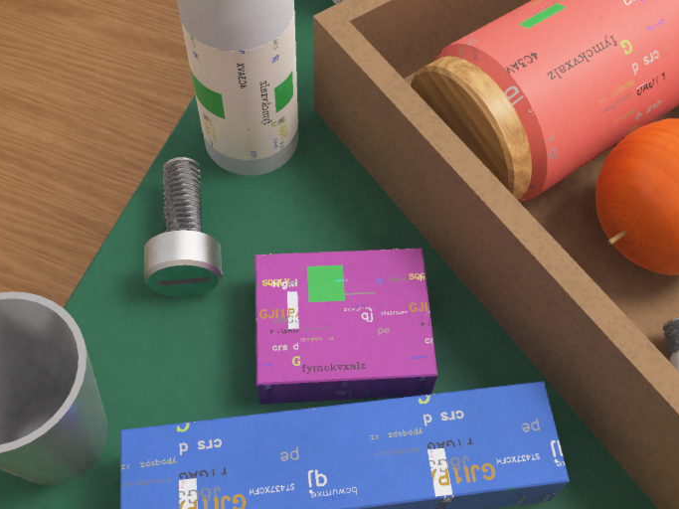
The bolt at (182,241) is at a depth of 41.0 centimeters.
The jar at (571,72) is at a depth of 40.1 centimeters.
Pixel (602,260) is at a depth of 44.9 centimeters.
